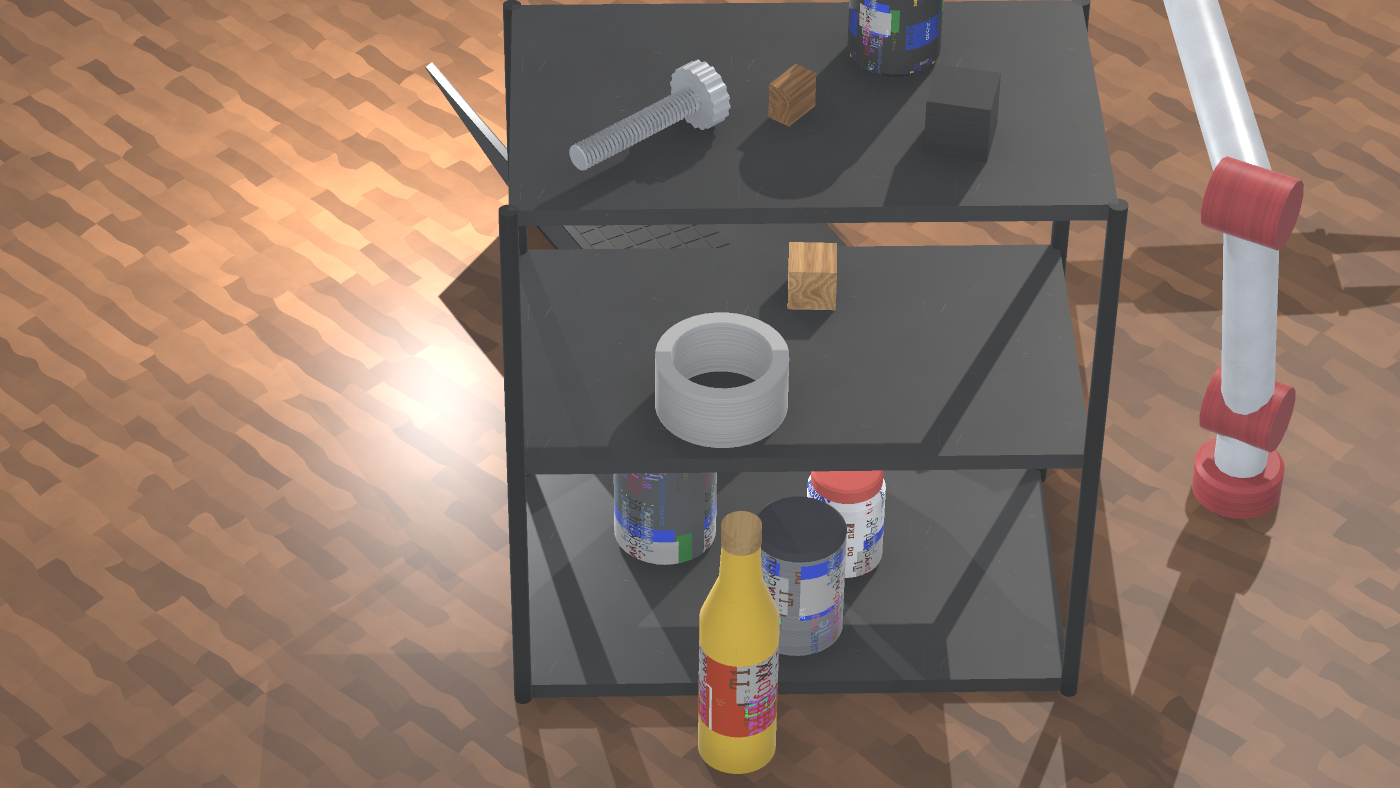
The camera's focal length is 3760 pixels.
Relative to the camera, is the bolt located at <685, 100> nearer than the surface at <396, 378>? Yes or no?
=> yes
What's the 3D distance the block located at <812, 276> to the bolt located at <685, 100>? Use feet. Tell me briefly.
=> 0.9 ft
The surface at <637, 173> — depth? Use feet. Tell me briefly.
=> Its depth is about 8.7 ft.
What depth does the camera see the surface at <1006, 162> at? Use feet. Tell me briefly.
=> It's about 8.8 ft away.
